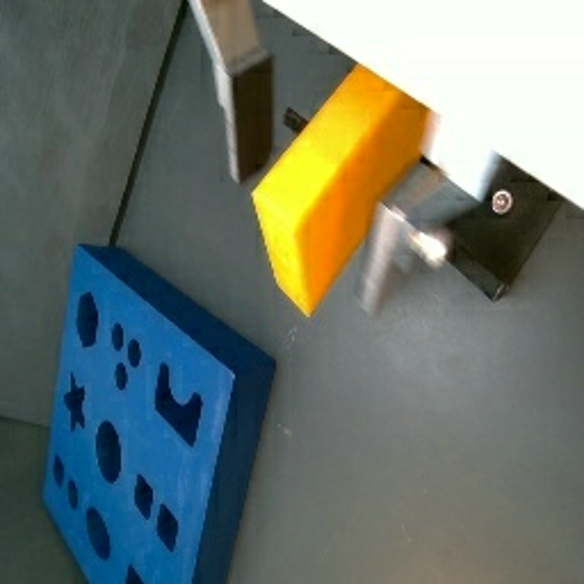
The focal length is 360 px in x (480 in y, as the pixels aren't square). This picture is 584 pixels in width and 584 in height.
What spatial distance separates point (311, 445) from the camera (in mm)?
266

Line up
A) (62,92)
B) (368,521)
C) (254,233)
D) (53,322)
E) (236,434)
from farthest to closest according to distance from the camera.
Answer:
(53,322) > (62,92) > (254,233) > (236,434) > (368,521)

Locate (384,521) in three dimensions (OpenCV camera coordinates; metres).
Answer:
(0.066, 0.113, 0.236)

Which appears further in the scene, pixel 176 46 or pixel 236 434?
pixel 176 46

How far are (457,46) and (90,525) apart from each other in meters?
0.42

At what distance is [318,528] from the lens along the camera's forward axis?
10.39 inches

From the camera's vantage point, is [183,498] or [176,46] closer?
[183,498]

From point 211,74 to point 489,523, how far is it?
1.082 ft

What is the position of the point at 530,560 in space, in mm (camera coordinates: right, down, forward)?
(132, 108, 191)

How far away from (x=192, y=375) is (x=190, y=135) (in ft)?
0.57

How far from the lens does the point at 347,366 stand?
25.0cm

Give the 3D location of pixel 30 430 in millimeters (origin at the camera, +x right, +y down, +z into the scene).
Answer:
(-334, 134, 465)

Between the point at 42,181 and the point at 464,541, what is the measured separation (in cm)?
43.8

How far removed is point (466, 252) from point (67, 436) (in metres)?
0.40

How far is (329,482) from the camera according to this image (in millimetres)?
258

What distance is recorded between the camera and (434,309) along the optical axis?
0.22 meters

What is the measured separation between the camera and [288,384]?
0.28m

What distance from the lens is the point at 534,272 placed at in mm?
189

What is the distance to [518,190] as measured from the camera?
18.6 centimetres

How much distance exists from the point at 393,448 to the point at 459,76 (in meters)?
0.20

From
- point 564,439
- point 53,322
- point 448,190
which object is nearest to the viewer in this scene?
point 448,190

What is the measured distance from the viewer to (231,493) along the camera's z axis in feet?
0.92

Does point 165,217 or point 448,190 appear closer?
point 448,190
